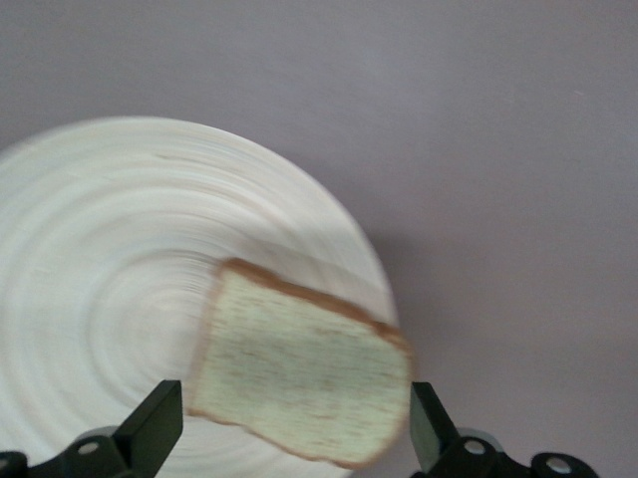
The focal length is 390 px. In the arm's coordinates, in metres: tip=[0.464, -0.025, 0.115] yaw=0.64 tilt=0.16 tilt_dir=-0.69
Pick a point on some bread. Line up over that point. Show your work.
Bread: pixel (295, 365)
Spot straight below the gripper: (300, 314)
Offset right in the image ≈ -0.004 m
Offset up in the image ≈ -0.034 m
Image right, in the arm's axes = (cos(yaw), sin(yaw)) = (cos(0.64), sin(0.64)) = (0.802, 0.597)
Image up, in the arm's axes = (-sin(yaw), cos(yaw)) = (-0.597, 0.802)
Move = offset right × image right + offset up × image up = -0.004 × (0.802, 0.597) + (-0.034) × (-0.597, 0.802) = (0.017, -0.030) m
New position = tip + move = (0.464, -0.025) + (0.017, -0.030) = (0.481, -0.055) m
Distance to move = √(0.017² + (-0.030)²) = 0.034 m
Lined up to begin with (within 0.02 m)? 0.034 ≥ 0.02, so no
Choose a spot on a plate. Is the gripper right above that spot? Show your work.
Plate: pixel (123, 209)
Spot straight below the gripper: (300, 314)
Offset right in the image ≈ -0.112 m
Offset up in the image ≈ 0.064 m
Image right, in the arm's axes = (cos(yaw), sin(yaw)) = (cos(0.64), sin(0.64)) = (0.802, 0.597)
Image up, in the arm's axes = (-sin(yaw), cos(yaw)) = (-0.597, 0.802)
Move = offset right × image right + offset up × image up = -0.112 × (0.802, 0.597) + 0.064 × (-0.597, 0.802) = (-0.128, -0.016) m
New position = tip + move = (0.464, -0.025) + (-0.128, -0.016) = (0.336, -0.041) m
Distance to move = √((-0.128)² + (-0.016)²) = 0.129 m
Lined up (within 0.02 m)? 0.129 ≥ 0.02, so no
